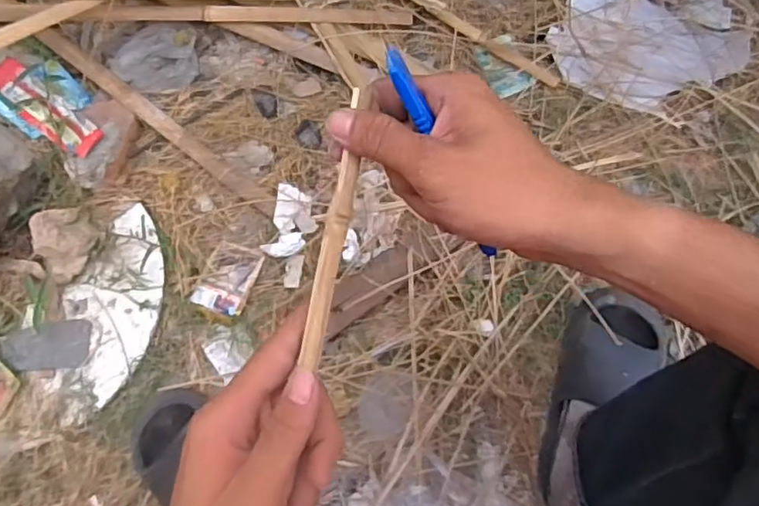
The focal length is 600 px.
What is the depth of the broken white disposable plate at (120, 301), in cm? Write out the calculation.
Endpoints: (141, 204), (68, 423)
True span: about 31.1 cm
Span in pixels = sqrt((141 - 68)^2 + (423 - 204)^2) = 231 px
Depth = focal length * true span / span in pixels = 600 * 31.1 / 231 = 80.8 cm
